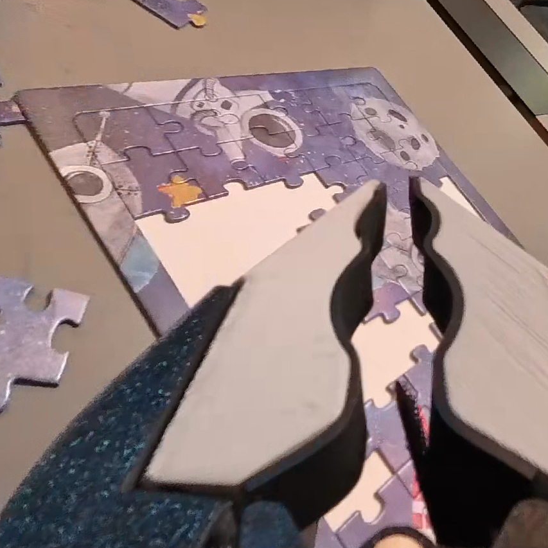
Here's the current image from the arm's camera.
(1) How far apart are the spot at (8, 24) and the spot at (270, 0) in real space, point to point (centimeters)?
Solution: roughly 15.8cm
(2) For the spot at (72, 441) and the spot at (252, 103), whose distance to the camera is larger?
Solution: I think the spot at (252, 103).
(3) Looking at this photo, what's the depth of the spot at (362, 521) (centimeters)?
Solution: The camera is 18.4cm from the spot at (362, 521).
